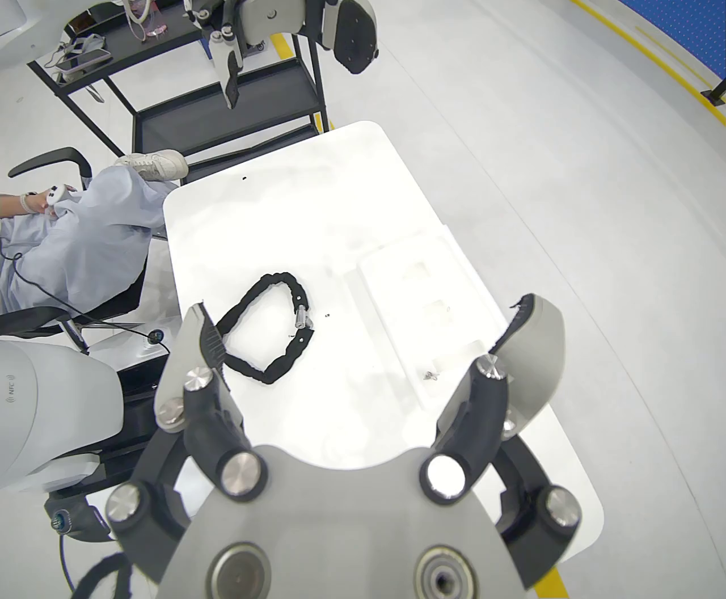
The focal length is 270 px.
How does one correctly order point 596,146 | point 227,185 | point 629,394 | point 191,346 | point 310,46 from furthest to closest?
point 596,146 > point 629,394 > point 310,46 > point 227,185 > point 191,346

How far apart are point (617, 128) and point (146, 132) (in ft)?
8.272

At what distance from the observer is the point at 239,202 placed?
65.7cm

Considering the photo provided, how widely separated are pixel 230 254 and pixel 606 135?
2147mm

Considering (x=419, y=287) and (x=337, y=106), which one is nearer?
(x=419, y=287)

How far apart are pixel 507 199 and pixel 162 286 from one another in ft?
5.775

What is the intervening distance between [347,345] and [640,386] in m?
1.288

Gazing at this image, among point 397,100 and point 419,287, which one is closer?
point 419,287

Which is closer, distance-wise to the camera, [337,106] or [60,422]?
[60,422]

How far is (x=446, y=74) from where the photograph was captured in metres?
1.722

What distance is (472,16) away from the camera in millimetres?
2018

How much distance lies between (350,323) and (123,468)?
0.815 meters

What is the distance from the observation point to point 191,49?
1.967m

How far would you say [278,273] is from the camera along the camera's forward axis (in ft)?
1.829

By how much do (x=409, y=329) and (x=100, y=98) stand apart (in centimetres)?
132.2

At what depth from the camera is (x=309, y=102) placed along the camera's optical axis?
41.82 inches

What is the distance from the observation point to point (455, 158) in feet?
4.736

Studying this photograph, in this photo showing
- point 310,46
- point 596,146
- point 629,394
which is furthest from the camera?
point 596,146

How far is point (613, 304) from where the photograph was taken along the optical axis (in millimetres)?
1099

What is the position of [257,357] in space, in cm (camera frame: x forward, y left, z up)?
(52.8, 18.5, -13.4)

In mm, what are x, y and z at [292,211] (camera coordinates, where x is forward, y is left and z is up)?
(637, 141, 181)

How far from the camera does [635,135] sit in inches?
57.18

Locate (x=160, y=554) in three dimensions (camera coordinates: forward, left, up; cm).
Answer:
(5.6, 4.3, -6.0)
